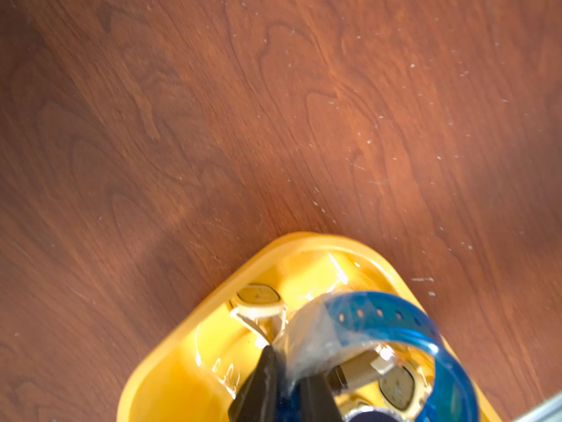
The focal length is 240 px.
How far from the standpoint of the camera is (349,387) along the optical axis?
0.494ft

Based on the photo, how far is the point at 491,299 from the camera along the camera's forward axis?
193 millimetres

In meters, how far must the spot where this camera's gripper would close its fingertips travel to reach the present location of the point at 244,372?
0.117

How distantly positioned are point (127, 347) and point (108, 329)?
0.064 ft

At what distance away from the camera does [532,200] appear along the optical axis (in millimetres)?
181

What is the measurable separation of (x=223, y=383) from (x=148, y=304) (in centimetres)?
8.3

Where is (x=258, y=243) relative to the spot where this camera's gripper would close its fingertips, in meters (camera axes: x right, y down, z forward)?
(-0.020, -0.029, 0.081)

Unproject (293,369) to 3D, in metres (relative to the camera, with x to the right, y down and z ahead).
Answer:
(0.004, 0.046, 0.073)

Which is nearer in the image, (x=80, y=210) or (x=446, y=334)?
(x=80, y=210)

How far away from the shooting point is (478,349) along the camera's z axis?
0.201m

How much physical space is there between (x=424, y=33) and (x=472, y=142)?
0.081 meters

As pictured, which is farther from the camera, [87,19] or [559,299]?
[559,299]

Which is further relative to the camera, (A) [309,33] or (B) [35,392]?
(B) [35,392]

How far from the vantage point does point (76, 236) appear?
0.561ft

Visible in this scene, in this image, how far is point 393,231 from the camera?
0.589 ft

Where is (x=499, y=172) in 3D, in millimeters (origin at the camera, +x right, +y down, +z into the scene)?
(170, -28, 177)

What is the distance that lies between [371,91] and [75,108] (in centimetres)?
19.7

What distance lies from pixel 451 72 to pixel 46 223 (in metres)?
0.300

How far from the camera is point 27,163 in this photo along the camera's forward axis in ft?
0.534

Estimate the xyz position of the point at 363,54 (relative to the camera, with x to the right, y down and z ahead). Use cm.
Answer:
(5.7, -10.0, 16.1)

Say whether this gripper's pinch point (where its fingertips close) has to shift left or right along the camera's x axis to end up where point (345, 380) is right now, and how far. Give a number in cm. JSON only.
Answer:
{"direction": "right", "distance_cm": 3.9}

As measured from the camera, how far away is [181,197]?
6.66 inches

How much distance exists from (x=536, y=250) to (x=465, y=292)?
6.7 cm

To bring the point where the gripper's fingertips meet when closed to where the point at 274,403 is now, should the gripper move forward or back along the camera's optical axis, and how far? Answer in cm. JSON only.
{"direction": "back", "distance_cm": 3.0}

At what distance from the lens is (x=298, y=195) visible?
0.564 feet
